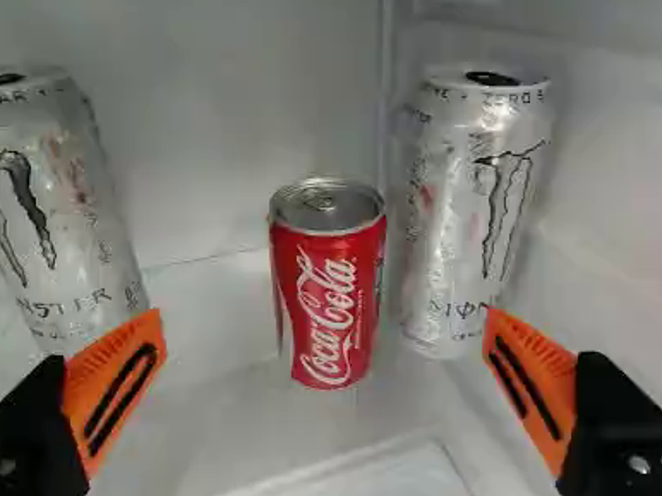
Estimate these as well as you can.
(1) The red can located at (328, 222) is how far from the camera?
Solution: 180 mm.
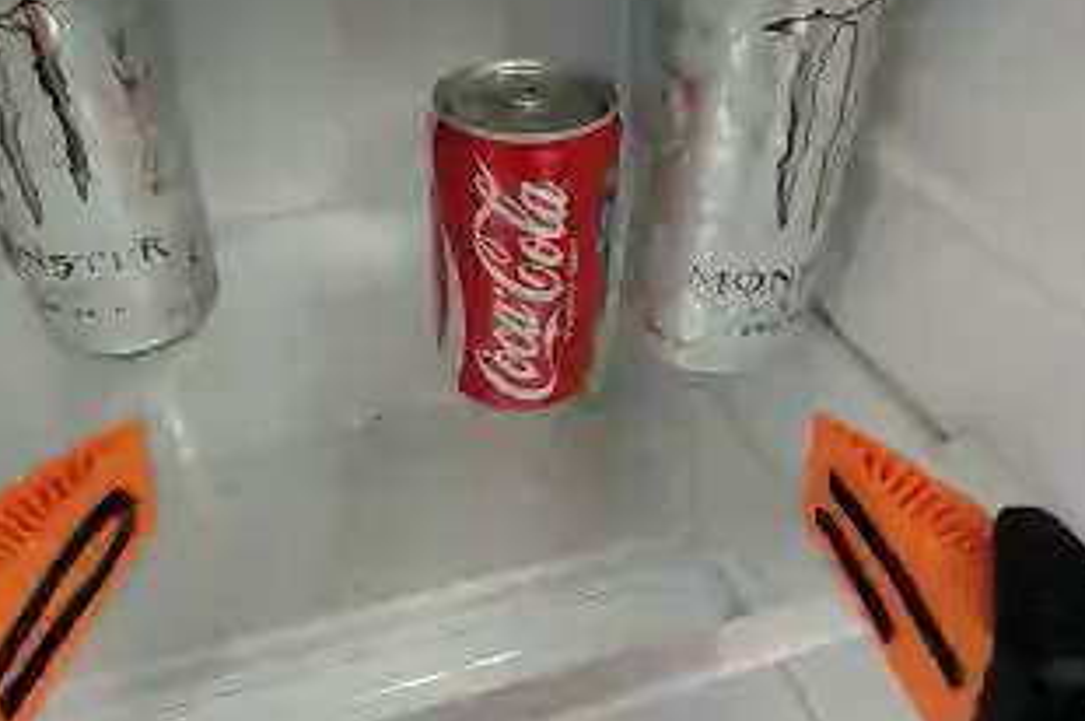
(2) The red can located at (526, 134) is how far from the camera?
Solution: 223 mm.
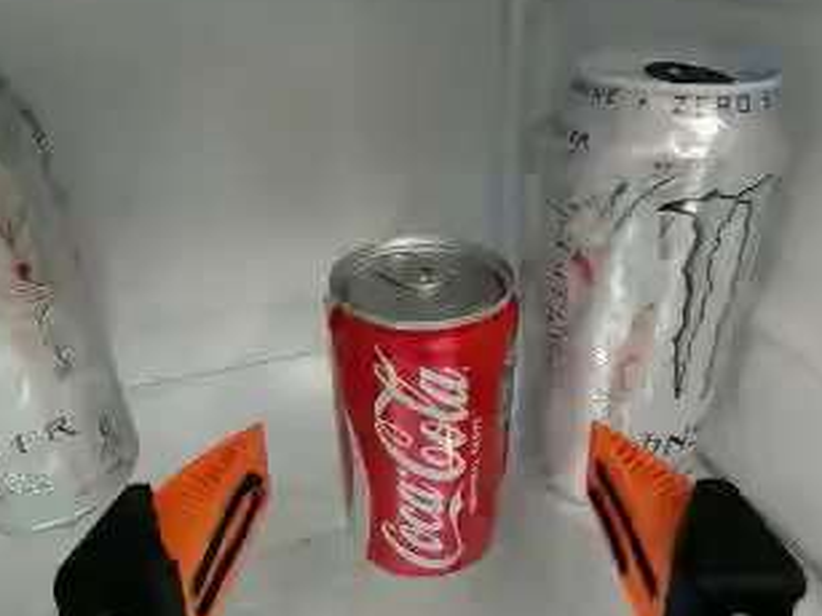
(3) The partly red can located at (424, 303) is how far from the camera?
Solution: 175 mm.
